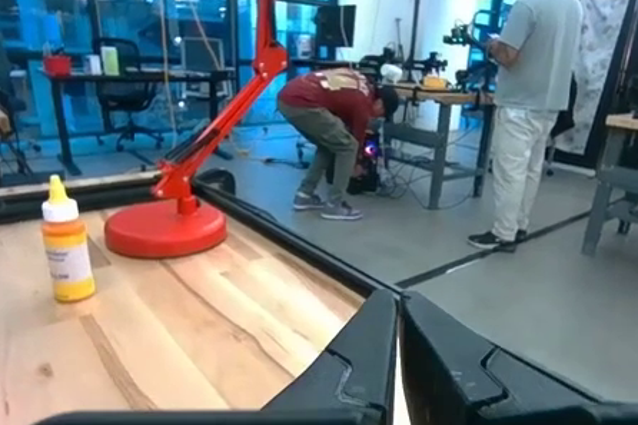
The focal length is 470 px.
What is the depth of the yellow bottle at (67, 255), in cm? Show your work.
Physical span: about 12.0 cm
Endpoints: (54, 175), (75, 300)
Span in the image = sqrt((75 - 54)^2 + (300 - 175)^2) = 127 px
Distance from the camera = focal length * physical span / span in the image = 470 * 12.0 / 127 = 44.4 cm
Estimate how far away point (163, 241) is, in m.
0.54
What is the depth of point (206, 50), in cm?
369.0
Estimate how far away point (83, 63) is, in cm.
325.8
